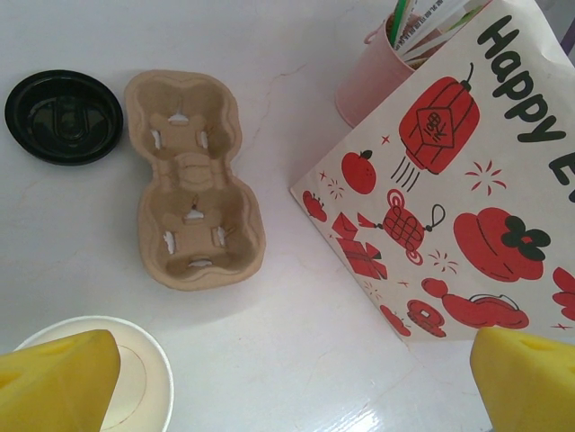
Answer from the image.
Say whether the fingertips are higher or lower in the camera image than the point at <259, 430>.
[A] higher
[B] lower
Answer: A
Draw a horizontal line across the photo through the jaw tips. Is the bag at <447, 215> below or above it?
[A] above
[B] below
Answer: A
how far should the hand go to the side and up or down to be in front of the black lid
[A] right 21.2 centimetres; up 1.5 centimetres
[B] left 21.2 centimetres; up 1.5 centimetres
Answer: B
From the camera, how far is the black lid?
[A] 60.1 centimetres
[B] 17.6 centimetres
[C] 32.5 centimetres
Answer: C
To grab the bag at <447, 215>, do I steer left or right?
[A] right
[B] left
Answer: A
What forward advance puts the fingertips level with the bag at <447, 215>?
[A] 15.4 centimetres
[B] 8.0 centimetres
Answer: A
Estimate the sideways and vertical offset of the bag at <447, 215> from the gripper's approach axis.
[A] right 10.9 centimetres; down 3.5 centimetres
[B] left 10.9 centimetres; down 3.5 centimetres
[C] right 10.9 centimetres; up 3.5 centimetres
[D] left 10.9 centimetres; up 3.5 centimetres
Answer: A
